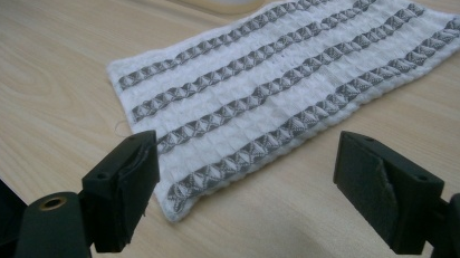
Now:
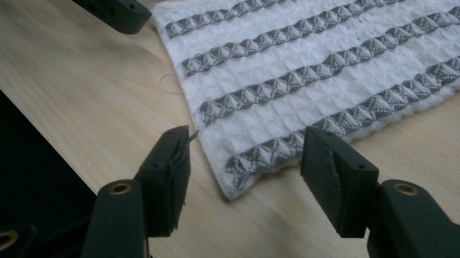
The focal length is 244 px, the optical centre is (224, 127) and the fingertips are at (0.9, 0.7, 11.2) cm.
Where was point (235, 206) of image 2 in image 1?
[178, 228]
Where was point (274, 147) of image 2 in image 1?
[206, 172]
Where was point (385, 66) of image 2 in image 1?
[303, 91]
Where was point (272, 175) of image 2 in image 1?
[210, 197]
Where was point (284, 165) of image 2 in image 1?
[216, 187]
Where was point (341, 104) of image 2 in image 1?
[265, 128]
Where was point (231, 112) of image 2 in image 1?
[172, 147]
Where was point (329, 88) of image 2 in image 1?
[256, 116]
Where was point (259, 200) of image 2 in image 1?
[198, 220]
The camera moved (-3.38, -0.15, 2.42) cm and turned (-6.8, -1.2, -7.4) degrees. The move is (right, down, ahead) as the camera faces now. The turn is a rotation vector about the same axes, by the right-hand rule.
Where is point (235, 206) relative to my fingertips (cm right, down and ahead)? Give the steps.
In image 1: (178, 228)
Lens distortion: small
Corrected for the turn = (178, 228) rotated by (6.8, 1.2, 7.4) degrees = (175, 189)
Disparity in x = 175 - 235 = -60 px
Pixels from centre = 175 - 224 = -49 px
Depth = (focal length * move right - pixels from centre * move ahead) / disparity = (244 * (-3.38) - (-49) * 2.42) / (-60) = (-824.72 - (-118.58)) / (-60) = -706.14 / (-60) = 11.8 cm
Right of the camera = (x - centre x) * depth / focal length = (235 - 224) * 11.8 / 244 = 0.5 cm
Down from the camera = (y - centre y) * depth / focal length = (206 - 127) * 11.8 / 244 = 3.8 cm
From the fingertips = (right, down, depth) - fingertips = (0.5, 3.8, 11.8) - (0.9, 0.7, 11.2) = (-0.4, 3.1, 0.6) cm
Would the fingertips close on that exact spot? no
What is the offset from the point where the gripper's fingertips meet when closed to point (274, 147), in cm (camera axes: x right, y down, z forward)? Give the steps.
In image 1: (206, 172)
Lens distortion: small
Corrected for the turn = (206, 172) rotated by (6.8, 1.2, 7.4) degrees = (208, 140)
Disparity in x = 208 - 274 = -66 px
Pixels from centre = 208 - 224 = -16 px
Depth = (focal length * move right - pixels from centre * move ahead) / disparity = (244 * (-3.38) - (-16) * 2.42) / (-66) = (-824.72 - (-38.72)) / (-66) = -786 / (-66) = 11.9 cm
Right of the camera = (x - centre x) * depth / focal length = (274 - 224) * 11.9 / 244 = 2.4 cm
Down from the camera = (y - centre y) * depth / focal length = (147 - 127) * 11.9 / 244 = 1.0 cm
From the fingertips = (right, down, depth) - fingertips = (2.4, 1.0, 11.9) - (0.9, 0.7, 11.2) = (1.5, 0.3, 0.7) cm
Would the fingertips close on that exact spot? maybe
